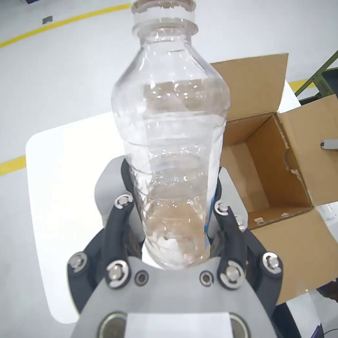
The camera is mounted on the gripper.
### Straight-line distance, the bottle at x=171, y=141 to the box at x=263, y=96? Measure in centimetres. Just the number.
34.1

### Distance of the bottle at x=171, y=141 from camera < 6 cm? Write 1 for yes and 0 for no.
0

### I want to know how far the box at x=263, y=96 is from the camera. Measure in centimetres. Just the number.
31.0

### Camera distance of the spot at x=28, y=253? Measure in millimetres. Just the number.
999

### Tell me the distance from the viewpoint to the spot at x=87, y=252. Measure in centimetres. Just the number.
7.1

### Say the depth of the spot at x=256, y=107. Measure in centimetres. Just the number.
32.3

